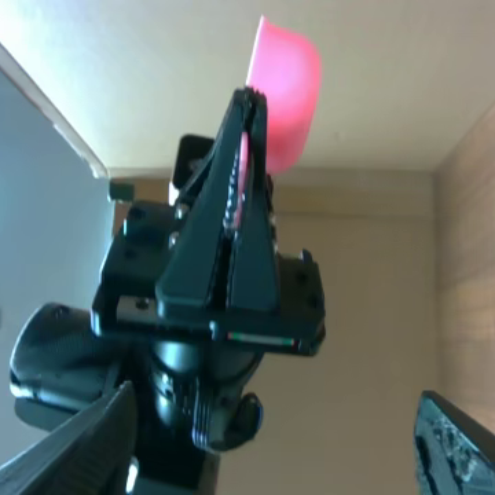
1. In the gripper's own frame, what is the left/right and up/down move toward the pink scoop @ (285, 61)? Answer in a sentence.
Move the gripper 0.003 metres to the right and 0.064 metres up.
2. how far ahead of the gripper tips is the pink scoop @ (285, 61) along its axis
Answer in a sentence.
To be level with the pink scoop @ (285, 61), the gripper must still advance 0.148 metres.
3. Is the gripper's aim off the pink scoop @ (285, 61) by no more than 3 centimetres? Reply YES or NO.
NO.
